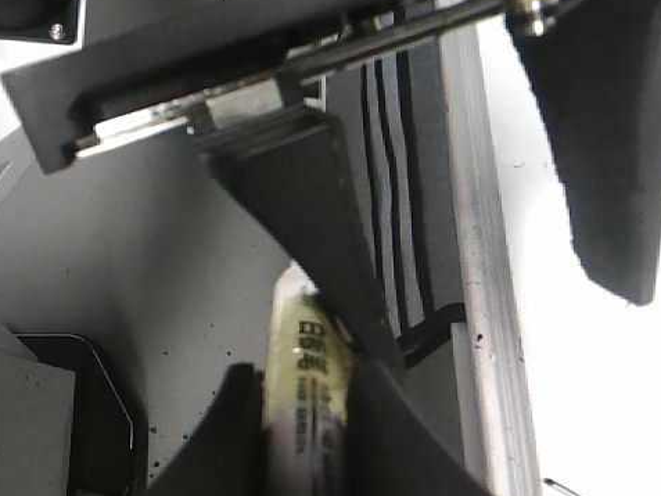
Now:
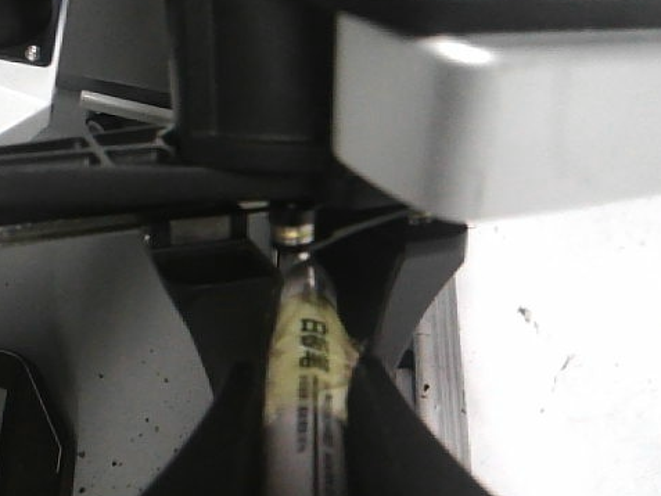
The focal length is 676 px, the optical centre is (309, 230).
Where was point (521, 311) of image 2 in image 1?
hidden
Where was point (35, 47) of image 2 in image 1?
[58, 26]
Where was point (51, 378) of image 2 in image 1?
[118, 359]
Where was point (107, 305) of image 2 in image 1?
[165, 284]
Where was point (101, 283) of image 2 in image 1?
[157, 263]
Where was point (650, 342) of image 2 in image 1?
out of view
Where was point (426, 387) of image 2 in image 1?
[479, 337]
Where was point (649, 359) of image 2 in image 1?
out of view
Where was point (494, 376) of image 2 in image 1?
[551, 320]
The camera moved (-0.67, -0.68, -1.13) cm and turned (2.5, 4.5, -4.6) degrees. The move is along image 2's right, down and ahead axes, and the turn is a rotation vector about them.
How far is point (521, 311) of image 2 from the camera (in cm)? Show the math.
Match in image 1: hidden, so can't triangulate
Depth ≈ 30.3 cm
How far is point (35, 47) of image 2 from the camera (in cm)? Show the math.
Match in image 1: (58, 26)
Lens distortion: small
With the camera's turn undone = (58, 26) rotated by (-2.5, -4.5, 4.6) degrees = (16, 30)
Disparity in x = 16 - 35 = -19 px
Pixels from centre = 16 - 309 = -293 px
Depth = (focal length × move right - pixels from centre × move ahead) / disparity = (676 × (-0.67) - (-293) × (-1.13)) / (-19) = (-452.92 - 331.09) / (-19) = -784.01 / (-19) = 41.3 cm
